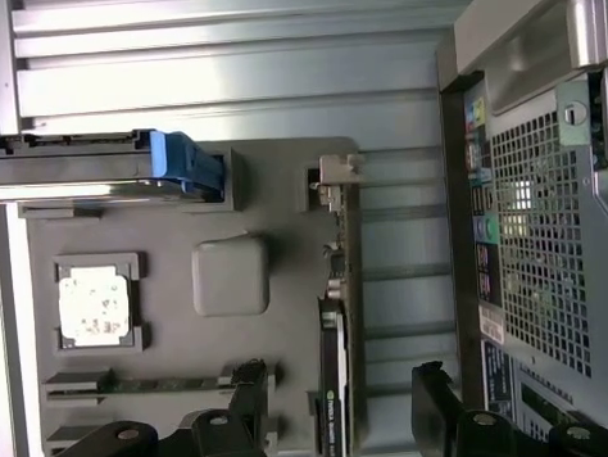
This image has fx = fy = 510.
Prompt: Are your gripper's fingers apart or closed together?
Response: Apart

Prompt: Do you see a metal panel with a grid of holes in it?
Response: Yes, on the right.

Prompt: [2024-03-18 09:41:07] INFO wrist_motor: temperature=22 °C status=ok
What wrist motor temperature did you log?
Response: The logged wrist motor temperature is 22 °C.

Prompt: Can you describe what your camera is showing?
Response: A grey tray holding computer parts, including a silver processor chip and circuit boards, sits on a ridged metallic surface beside a computer case with a perforated metal panel, with your gripper's black fingers at the bottom.

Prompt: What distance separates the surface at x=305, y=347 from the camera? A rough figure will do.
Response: about 34 centimetres

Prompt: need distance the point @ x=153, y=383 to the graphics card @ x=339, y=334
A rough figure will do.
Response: about 14 centimetres

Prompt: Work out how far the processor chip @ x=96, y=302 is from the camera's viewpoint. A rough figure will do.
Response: about 32 centimetres

